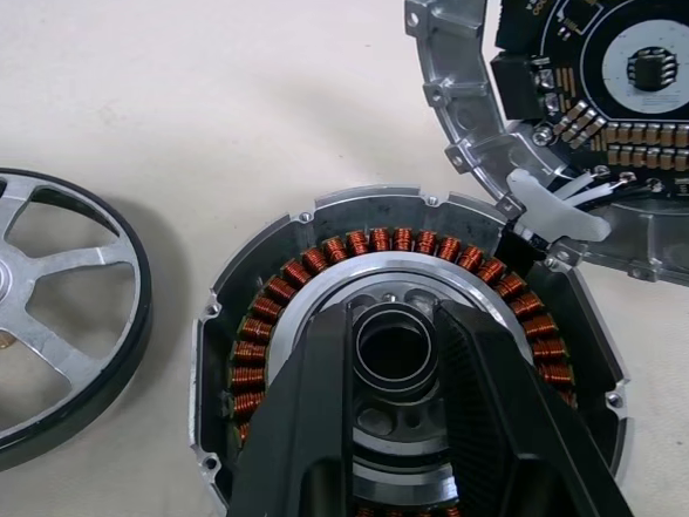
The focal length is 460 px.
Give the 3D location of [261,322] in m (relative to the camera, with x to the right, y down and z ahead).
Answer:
(-0.020, 0.016, 0.112)

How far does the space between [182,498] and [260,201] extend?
87 millimetres

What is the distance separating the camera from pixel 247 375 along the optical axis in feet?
0.344

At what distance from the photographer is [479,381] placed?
0.068 meters

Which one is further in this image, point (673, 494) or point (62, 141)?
point (62, 141)

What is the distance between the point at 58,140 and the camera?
16.2 cm

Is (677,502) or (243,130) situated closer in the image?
(677,502)

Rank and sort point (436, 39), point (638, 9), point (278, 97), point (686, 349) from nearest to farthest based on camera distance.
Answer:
1. point (638, 9)
2. point (436, 39)
3. point (686, 349)
4. point (278, 97)

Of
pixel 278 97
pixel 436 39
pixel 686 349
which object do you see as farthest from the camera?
pixel 278 97

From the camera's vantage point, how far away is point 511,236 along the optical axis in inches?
4.67

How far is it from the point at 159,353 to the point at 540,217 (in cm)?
10.6

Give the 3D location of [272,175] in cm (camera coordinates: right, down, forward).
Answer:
(-2.4, -2.8, 15.5)

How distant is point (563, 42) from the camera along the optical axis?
0.285 feet

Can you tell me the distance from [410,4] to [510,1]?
0.020 metres

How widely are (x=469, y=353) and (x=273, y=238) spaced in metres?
0.063

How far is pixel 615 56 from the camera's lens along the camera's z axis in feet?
0.270

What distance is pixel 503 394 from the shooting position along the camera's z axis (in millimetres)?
64

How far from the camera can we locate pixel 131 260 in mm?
129

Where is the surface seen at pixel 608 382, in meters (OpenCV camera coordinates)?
(0.057, 0.027, 0.099)

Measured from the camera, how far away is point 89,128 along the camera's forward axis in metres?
0.165

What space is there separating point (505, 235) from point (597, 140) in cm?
3.3

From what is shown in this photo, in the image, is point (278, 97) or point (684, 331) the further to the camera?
point (278, 97)

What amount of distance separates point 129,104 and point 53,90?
33 mm
